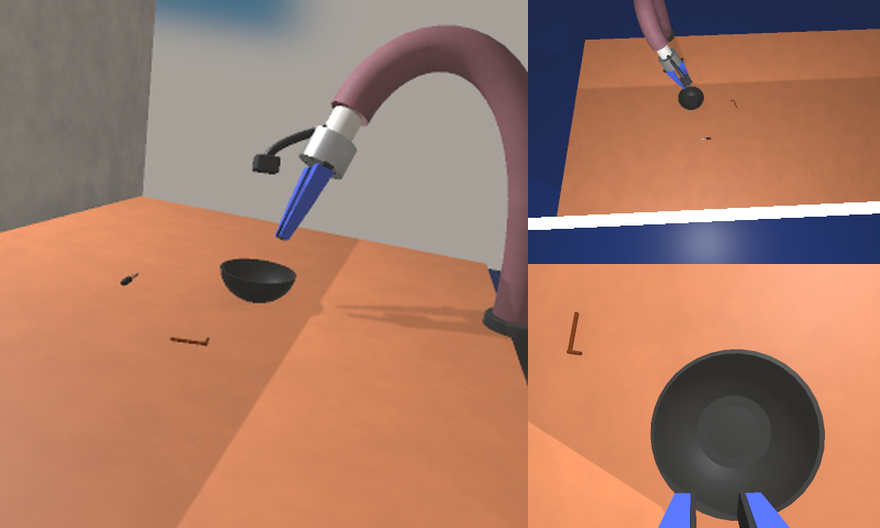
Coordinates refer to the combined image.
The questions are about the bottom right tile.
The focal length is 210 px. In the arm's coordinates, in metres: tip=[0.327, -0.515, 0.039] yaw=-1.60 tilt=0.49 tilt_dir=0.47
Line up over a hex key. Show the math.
Hex key: pixel (573, 336)
Going straight down, the gripper lands at: (731, 463)
Gap right in the picture ~ -0.175 m
Gap up in the picture ~ 0.136 m
Picture right, in the arm's axes = (cos(yaw), sin(yaw)) = (cos(-1.60), sin(-1.60)) = (-0.029, -1.000)
Picture up, in the arm's axes = (-sin(yaw), cos(yaw)) = (1.000, -0.029)
Move = gap right * picture right + gap up * picture up = -0.175 * (-0.029, -1.000) + 0.136 * (1.000, -0.029) = (0.141, 0.171) m
Target = tip + move = (0.327, -0.515) + (0.141, 0.171) = (0.468, -0.344) m
Distance to move = sqrt(0.141**2 + 0.171**2) = 0.222 m
Already lined up (within 0.02 m)? 0.222 >= 0.02, so no
